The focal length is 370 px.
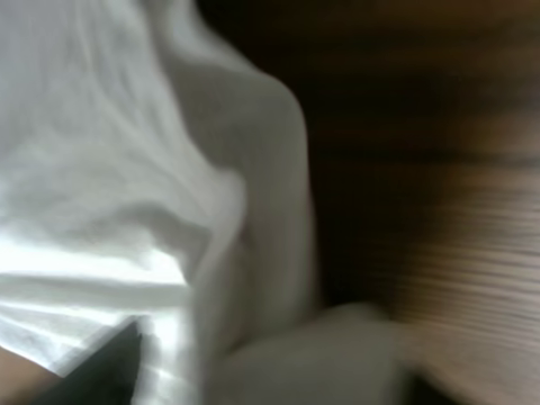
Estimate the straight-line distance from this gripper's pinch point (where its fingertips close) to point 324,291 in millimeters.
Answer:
25

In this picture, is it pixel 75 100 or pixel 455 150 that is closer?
pixel 455 150

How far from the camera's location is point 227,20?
0.07m

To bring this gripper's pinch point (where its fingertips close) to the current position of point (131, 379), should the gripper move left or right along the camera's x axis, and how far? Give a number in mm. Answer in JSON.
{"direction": "left", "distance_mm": 27}

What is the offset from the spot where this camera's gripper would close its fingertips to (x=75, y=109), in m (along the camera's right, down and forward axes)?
(-0.049, -0.061, 0.006)

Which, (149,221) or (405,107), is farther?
(149,221)

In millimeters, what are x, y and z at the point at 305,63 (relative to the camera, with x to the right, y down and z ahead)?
(7, -27, 71)

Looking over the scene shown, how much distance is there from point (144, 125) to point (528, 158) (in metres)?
0.08

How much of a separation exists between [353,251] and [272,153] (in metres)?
0.03

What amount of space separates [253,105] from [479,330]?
0.232ft

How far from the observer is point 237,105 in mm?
81

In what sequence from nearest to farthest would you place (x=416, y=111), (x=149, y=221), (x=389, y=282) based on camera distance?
(x=416, y=111) → (x=389, y=282) → (x=149, y=221)

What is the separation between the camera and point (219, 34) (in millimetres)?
75

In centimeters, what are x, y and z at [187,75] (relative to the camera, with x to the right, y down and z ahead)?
(-1.9, -2.9, 8.2)

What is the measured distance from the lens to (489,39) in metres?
0.06

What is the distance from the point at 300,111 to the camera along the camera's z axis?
0.250ft

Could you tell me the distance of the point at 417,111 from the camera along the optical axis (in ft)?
0.22

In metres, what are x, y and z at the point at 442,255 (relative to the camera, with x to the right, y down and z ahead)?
(0.036, 0.011, 0.079)

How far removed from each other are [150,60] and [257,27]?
0.03 meters

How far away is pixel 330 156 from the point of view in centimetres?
7.8

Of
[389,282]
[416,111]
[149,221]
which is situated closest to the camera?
[416,111]

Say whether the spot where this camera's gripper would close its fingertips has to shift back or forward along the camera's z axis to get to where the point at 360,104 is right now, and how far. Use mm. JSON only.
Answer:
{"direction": "back", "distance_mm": 24}

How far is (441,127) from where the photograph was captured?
0.07 metres

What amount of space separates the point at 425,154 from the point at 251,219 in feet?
0.14

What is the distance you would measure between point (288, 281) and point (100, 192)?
0.218 ft

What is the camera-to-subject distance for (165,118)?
0.09 meters
